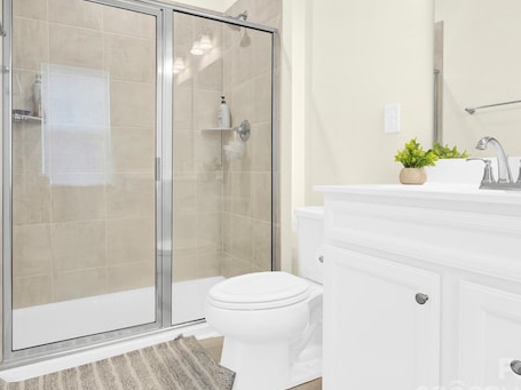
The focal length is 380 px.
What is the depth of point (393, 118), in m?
1.715
